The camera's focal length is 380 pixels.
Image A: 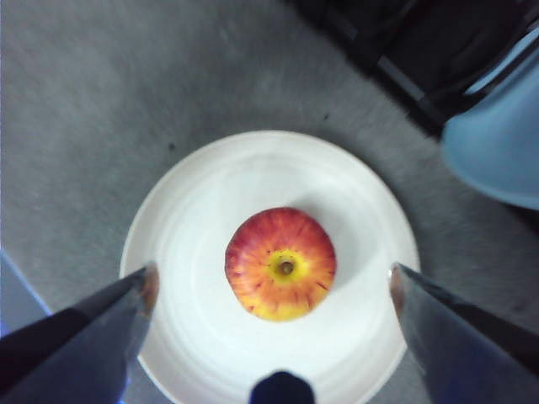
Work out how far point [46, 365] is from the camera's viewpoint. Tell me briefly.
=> Around 2.9 inches.
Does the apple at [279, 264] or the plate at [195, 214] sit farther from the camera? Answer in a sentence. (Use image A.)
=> The plate is deeper.
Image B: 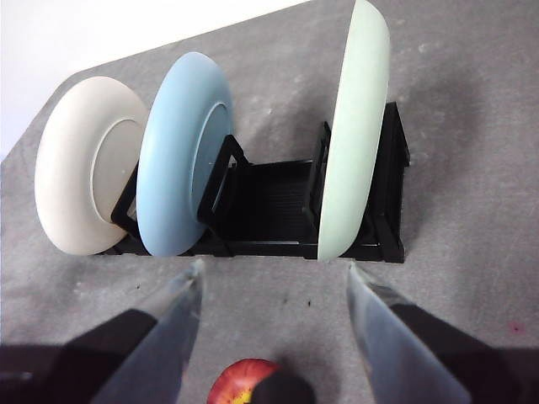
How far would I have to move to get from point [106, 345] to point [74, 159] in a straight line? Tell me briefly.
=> Around 12.9 inches.
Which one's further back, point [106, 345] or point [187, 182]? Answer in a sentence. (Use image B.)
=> Point [187, 182], it's more distant.
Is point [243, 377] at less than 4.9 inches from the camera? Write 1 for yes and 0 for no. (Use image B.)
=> 0
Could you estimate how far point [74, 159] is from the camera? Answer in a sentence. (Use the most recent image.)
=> Point [74, 159] sits about 14.1 inches away.
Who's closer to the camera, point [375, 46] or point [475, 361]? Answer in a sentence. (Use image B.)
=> Point [475, 361] is the nearer one.
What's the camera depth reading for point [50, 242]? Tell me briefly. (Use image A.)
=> Maybe 11.5 inches.
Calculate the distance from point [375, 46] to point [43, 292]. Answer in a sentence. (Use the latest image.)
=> The distance is about 20.4 inches.
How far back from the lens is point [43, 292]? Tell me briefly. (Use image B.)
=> 20.2 inches, roughly.
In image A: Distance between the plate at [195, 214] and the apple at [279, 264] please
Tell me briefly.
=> Roughly 3.6 inches.
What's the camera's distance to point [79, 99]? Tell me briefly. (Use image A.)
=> Around 12.0 inches.
